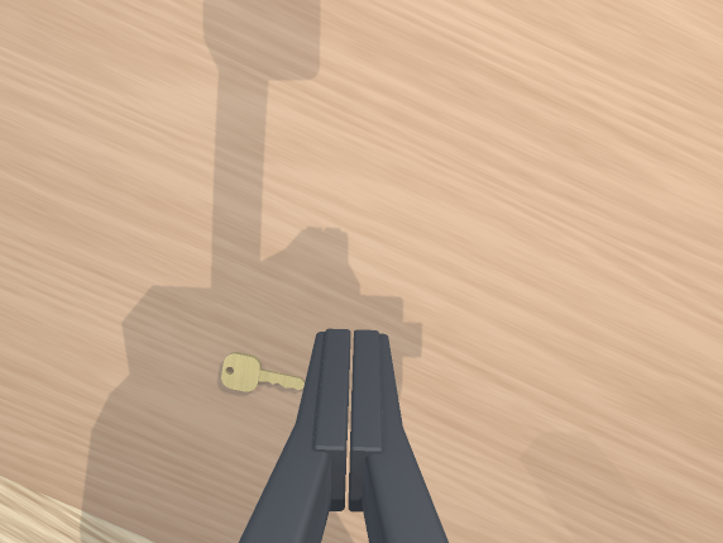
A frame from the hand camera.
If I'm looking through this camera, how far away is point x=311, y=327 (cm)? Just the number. 23.5
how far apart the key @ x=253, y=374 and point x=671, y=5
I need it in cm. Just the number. 25.2
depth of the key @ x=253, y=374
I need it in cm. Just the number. 23.6
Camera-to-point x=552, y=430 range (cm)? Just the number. 24.0
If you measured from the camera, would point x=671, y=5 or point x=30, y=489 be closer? point x=671, y=5
